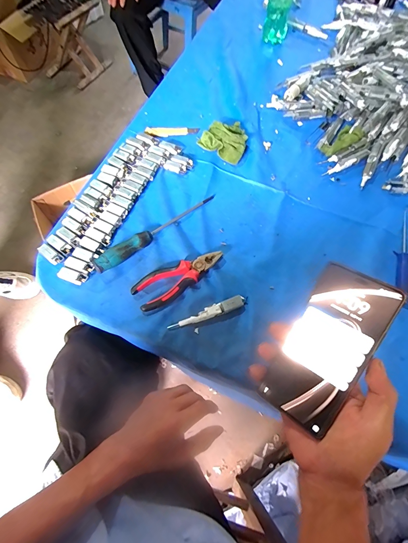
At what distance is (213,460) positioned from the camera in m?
0.909

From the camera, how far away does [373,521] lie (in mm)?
760

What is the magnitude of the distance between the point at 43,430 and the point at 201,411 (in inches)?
35.39

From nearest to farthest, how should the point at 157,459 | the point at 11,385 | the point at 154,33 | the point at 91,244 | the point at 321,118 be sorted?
the point at 157,459 < the point at 91,244 < the point at 321,118 < the point at 11,385 < the point at 154,33

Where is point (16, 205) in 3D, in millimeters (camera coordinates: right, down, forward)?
(-861, -306, 1311)

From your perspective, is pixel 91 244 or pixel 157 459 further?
pixel 91 244

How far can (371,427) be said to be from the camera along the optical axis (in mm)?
247

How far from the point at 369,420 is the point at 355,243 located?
1.125 ft

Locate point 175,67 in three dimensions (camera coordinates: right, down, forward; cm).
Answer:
(-7.1, -50.8, 70.9)

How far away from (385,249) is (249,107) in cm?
42.3

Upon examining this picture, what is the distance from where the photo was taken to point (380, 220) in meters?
0.531

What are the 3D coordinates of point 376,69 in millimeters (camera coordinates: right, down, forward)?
(388, -454, 640)

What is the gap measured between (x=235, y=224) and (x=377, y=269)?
0.257 meters

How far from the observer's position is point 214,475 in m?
0.889

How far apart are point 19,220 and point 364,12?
1524 mm

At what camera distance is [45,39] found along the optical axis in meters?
1.525

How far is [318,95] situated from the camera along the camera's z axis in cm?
62.5

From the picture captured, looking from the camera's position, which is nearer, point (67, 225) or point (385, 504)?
point (67, 225)

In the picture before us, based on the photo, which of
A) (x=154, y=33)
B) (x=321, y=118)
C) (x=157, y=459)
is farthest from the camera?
(x=154, y=33)

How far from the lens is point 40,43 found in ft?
5.051

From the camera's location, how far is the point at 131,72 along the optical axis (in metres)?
1.558

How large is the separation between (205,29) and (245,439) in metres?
1.240

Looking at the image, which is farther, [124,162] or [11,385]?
[11,385]
